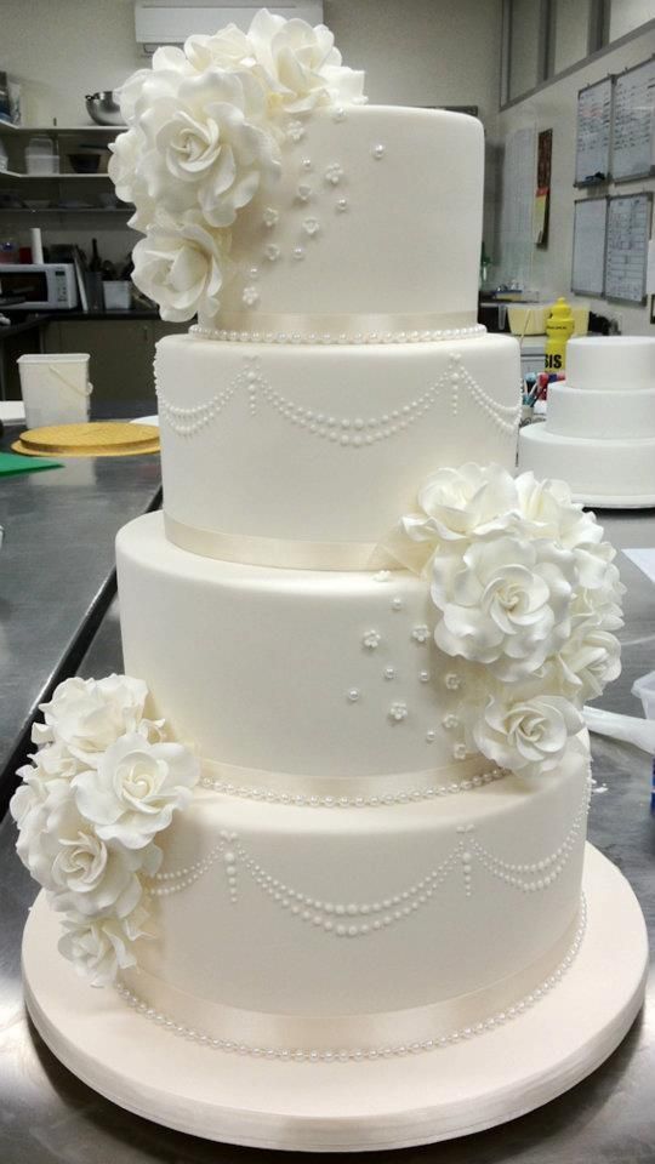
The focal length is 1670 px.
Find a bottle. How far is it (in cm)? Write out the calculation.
Location: (558, 335)
Opposite edges: (553, 371), (562, 297)
Size in the image = √((562 - 553)² + (371 - 297)²) = 75 px
Actual size ≈ 19.8 cm
Depth = focal length · actual size / size in the image = 1670 · 19.8 / 75 = 440.9 cm
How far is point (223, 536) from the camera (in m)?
1.859
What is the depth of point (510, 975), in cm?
185.7
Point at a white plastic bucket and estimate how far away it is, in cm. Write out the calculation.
Location: (55, 388)
Opposite edges: (53, 423), (57, 353)
Size in the image = √((57 - 53)² + (423 - 353)²) = 70 px
Actual size ≈ 16.3 cm
Depth = focal length · actual size / size in the image = 1670 · 16.3 / 70 = 388.9 cm
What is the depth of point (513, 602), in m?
1.753
